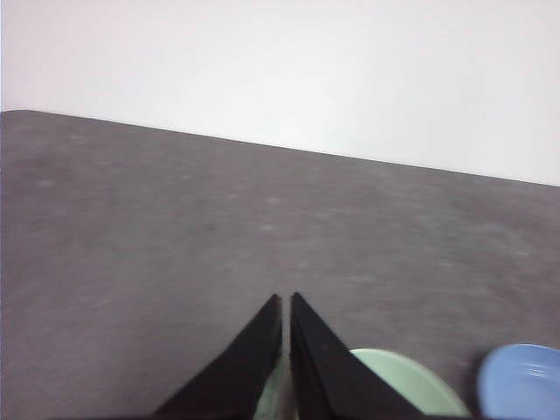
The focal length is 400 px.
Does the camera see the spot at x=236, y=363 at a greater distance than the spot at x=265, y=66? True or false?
False

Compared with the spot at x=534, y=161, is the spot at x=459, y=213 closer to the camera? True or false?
True

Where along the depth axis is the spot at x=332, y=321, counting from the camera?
16.9 inches

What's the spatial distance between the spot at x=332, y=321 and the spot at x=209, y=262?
6.1 inches

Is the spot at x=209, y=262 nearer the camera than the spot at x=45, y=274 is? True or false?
False

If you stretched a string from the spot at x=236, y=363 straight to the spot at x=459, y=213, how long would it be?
28.2 inches

